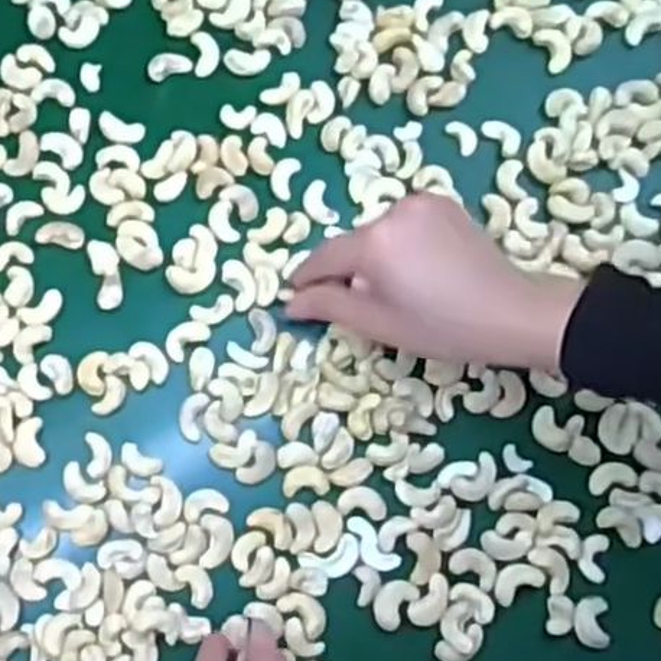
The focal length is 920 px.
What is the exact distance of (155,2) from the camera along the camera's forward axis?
1.711ft

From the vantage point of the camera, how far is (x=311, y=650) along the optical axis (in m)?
0.45

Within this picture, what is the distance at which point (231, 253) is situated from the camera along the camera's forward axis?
49.1 cm

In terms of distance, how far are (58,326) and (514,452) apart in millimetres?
245

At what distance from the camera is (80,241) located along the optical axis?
482 millimetres

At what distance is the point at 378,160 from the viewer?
51.0 cm

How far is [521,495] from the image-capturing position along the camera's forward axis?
478 millimetres

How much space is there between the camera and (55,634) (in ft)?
1.43

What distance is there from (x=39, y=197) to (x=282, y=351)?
0.510ft

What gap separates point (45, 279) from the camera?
0.48 meters

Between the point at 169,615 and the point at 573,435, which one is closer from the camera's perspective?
the point at 169,615

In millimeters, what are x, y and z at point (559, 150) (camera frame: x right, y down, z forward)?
(123, -97, 521)

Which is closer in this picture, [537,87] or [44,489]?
[44,489]

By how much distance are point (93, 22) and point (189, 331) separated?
0.19m

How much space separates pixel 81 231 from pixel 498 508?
26.1 cm

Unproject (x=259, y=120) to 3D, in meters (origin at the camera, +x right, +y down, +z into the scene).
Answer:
(-0.040, -0.116, 0.512)

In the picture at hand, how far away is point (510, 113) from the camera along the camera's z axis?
20.71 inches

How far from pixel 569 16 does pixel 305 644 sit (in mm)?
370

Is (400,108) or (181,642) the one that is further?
(400,108)

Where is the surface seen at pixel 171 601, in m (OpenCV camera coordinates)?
(-0.080, 0.135, 0.450)

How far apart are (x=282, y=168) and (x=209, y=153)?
40 millimetres
